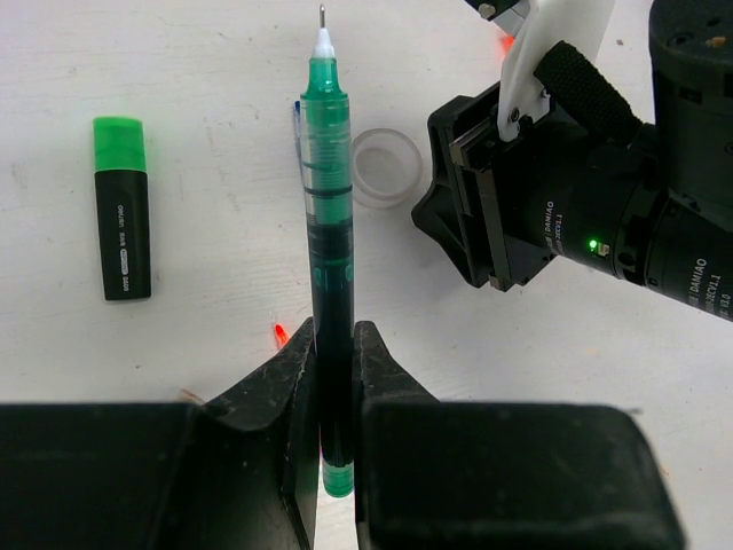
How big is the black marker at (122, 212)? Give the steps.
Real size ~ 10.5 cm
Edge pixels: (118, 117), (126, 299)
Size in pixels = sqrt((126 - 118)**2 + (299 - 117)**2) = 182 px
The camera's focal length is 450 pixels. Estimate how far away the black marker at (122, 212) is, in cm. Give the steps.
Depth = focal length * real size / size in pixels = 450 * 10.5 / 182 = 26.0 cm
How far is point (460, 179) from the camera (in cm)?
20.0
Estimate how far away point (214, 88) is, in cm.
28.7
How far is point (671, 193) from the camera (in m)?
0.140
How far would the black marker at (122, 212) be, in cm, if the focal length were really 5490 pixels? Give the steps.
Depth = focal length * real size / size in pixels = 5490 * 10.5 / 182 = 316.7 cm
